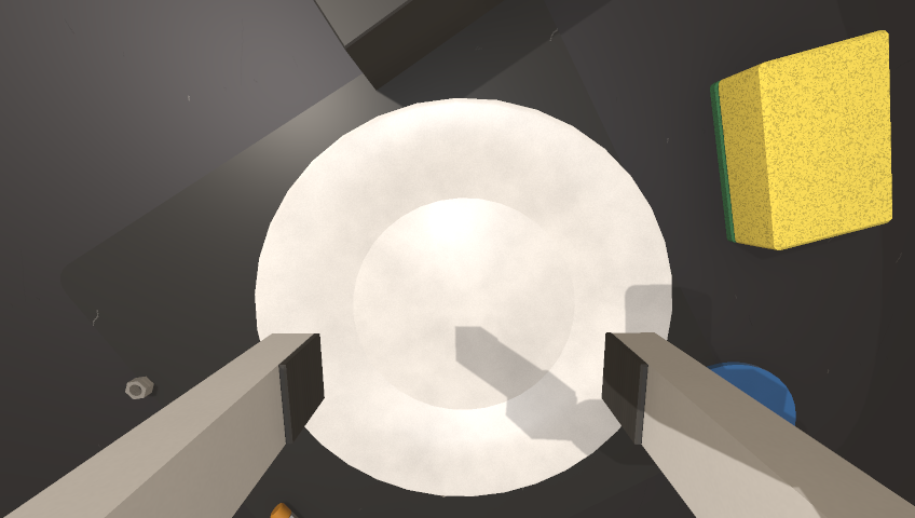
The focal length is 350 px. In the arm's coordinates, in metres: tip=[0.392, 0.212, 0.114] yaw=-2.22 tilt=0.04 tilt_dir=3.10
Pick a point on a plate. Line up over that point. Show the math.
Plate: pixel (463, 291)
Going straight down, the gripper lands at: (457, 277)
Error right in the picture ≈ 0.003 m
Error up in the picture ≈ -0.011 m
Picture right, in the arm's axes = (cos(yaw), sin(yaw)) = (cos(-2.22), sin(-2.22)) = (-0.605, -0.797)
Picture up, in the arm's axes = (-sin(yaw), cos(yaw)) = (0.797, -0.605)
Move = error right × picture right + error up × picture up = 0.003 × (-0.605, -0.797) + (-0.011) × (0.797, -0.605) = (-0.011, 0.004) m
Goal = tip + move = (0.392, 0.212) + (-0.011, 0.004) = (0.381, 0.216) m
Distance to move = √((-0.011)² + 0.004²) = 0.012 m
Already lined up (within 0.02 m)? 0.012 < 0.02, so yes
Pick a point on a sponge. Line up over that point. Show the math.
Sponge: pixel (806, 145)
Going straight down, the gripper lands at: (457, 277)
Error right in the picture ≈ 0.188 m
Error up in the picture ≈ 0.078 m
Picture right, in the arm's axes = (cos(yaw), sin(yaw)) = (cos(-2.22), sin(-2.22)) = (-0.605, -0.797)
Picture up, in the arm's axes = (-sin(yaw), cos(yaw)) = (0.797, -0.605)
Move = error right × picture right + error up × picture up = 0.188 × (-0.605, -0.797) + 0.078 × (0.797, -0.605) = (-0.052, -0.197) m
Goal = tip + move = (0.392, 0.212) + (-0.052, -0.197) = (0.340, 0.015) m
Distance to move = √((-0.052)² + (-0.197)²) = 0.204 m
Already lined up (within 0.02 m)? 0.204 ≥ 0.02, so no
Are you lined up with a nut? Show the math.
Nut: pixel (135, 389)
Going straight down, the gripper lands at: (457, 277)
Error right in the picture ≈ -0.228 m
Error up in the picture ≈ -0.079 m
Picture right, in the arm's axes = (cos(yaw), sin(yaw)) = (cos(-2.22), sin(-2.22)) = (-0.605, -0.797)
Picture up, in the arm's axes = (-sin(yaw), cos(yaw)) = (0.797, -0.605)
Move = error right × picture right + error up × picture up = -0.228 × (-0.605, -0.797) + (-0.079) × (0.797, -0.605) = (0.075, 0.230) m
Goal = tip + move = (0.392, 0.212) + (0.075, 0.230) = (0.467, 0.442) m
Distance to move = √(0.075² + 0.230²) = 0.242 m
Lined up (within 0.02 m)? 0.242 ≥ 0.02, so no
